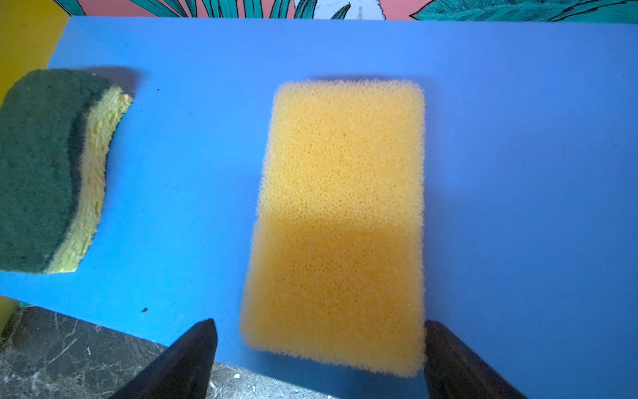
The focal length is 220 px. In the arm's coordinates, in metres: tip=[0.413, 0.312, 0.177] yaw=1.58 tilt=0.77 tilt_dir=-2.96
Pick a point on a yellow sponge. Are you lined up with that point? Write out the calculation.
Yellow sponge: pixel (333, 301)
Spot straight below the gripper: (313, 334)
Offset right in the image ≈ 0.009 m
Offset up in the image ≈ 0.013 m
Image right, in the arm's axes = (cos(yaw), sin(yaw)) = (cos(1.58), sin(1.58)) = (-0.009, 1.000)
Image up, in the arm's axes = (-sin(yaw), cos(yaw)) = (-1.000, -0.009)
Move = offset right · image right + offset up · image up = 0.009 · (-0.009, 1.000) + 0.013 · (-1.000, -0.009) = (-0.013, 0.009) m
Target = tip + move = (0.413, 0.312) + (-0.013, 0.009) = (0.400, 0.321) m
Length of the move = √((-0.013)² + 0.009²) = 0.016 m
Lined up (within 0.02 m)? 0.016 < 0.02, so yes
